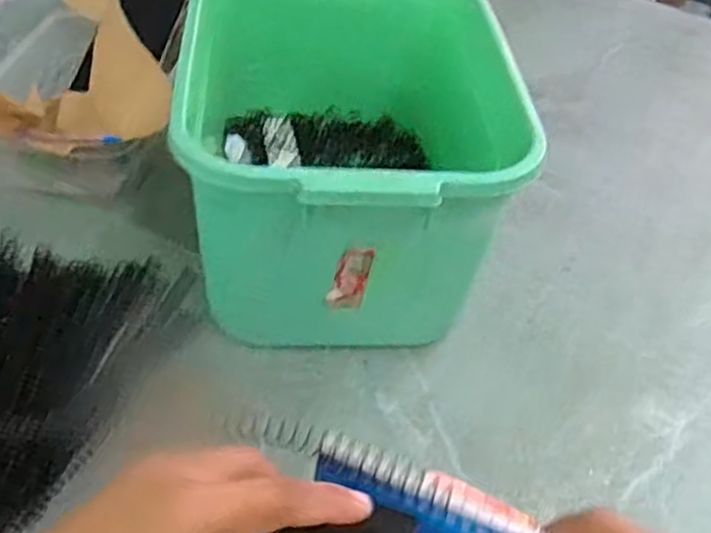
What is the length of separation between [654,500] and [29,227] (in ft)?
1.70

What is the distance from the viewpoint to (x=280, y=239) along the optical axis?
0.47m

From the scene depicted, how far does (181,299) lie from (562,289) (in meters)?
0.32

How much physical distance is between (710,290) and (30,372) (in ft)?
1.86

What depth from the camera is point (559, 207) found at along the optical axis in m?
0.71

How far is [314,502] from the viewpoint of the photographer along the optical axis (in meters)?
0.28

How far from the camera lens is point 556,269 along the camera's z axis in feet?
2.13

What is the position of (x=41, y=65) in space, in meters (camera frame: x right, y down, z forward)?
(-0.321, -0.206, 0.732)

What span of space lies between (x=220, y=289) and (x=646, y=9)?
0.85 meters

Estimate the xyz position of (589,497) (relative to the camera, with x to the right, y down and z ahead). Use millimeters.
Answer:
(157, 155, 498)

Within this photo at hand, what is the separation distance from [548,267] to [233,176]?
0.34 meters

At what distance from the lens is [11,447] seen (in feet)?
1.54

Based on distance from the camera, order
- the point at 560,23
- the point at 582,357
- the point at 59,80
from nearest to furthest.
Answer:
the point at 582,357 → the point at 59,80 → the point at 560,23

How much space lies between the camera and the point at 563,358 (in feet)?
1.91

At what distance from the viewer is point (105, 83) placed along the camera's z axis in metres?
0.65

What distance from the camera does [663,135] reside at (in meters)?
0.85

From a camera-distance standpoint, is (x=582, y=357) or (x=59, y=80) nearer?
(x=582, y=357)

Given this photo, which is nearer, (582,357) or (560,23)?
(582,357)

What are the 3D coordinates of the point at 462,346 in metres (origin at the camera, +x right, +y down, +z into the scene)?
(0.084, 0.063, 0.581)

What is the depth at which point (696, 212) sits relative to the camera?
2.454 ft

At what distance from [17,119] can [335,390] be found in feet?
1.29

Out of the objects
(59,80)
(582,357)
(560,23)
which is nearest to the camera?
(582,357)
